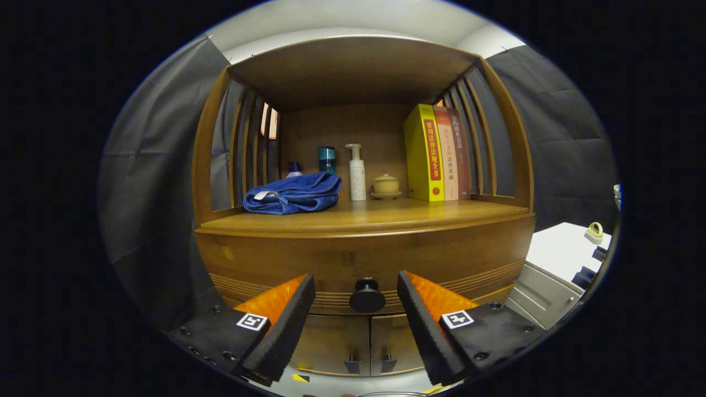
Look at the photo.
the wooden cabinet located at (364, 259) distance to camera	229 millimetres
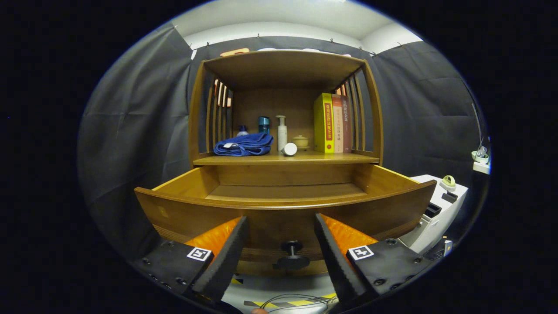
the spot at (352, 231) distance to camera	98 millimetres
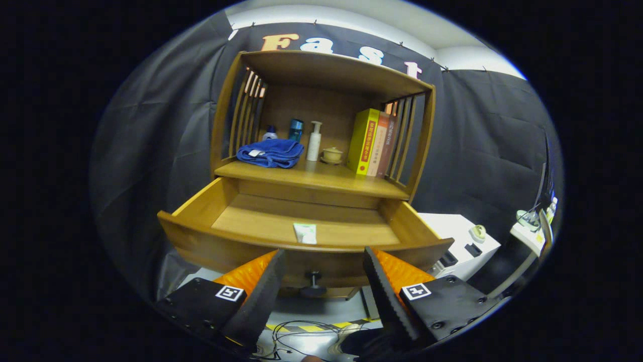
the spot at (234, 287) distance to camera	65 millimetres
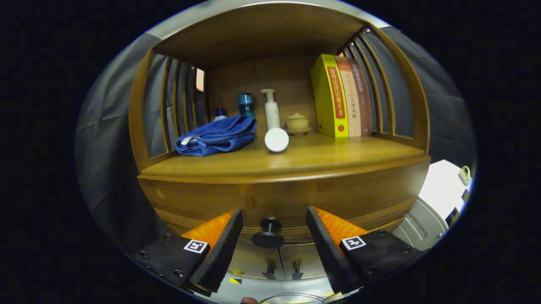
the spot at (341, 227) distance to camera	91 millimetres
